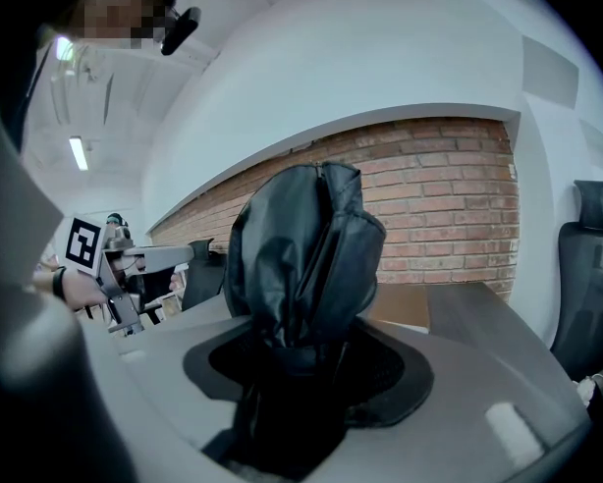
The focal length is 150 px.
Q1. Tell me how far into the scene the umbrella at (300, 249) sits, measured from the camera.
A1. Approximately 3.3 inches

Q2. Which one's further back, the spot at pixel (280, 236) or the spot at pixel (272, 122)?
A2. The spot at pixel (272, 122)

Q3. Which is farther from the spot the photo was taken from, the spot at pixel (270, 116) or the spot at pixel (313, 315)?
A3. The spot at pixel (270, 116)

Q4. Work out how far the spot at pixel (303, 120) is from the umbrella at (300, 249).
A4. Approximately 24.3 inches

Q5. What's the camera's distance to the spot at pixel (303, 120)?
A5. Approximately 18.9 inches

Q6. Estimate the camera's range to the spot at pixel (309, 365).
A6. Approximately 3.3 inches

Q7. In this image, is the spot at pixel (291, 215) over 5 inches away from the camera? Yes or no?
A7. No

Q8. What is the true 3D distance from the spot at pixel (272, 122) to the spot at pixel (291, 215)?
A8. Approximately 27.5 inches

